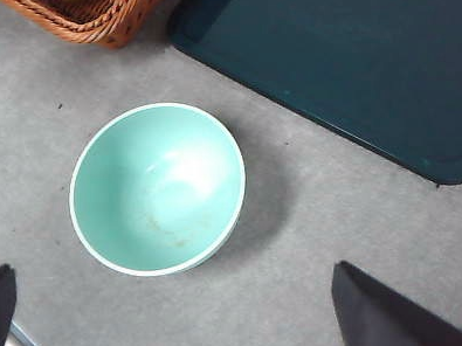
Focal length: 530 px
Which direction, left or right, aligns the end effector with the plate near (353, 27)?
Right
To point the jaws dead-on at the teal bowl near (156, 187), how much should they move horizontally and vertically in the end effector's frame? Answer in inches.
Left 0.6 inches and down 3.9 inches
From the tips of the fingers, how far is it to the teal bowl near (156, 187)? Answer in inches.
Around 11.0 inches
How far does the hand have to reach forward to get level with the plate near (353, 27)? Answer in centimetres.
Around 31.3 centimetres
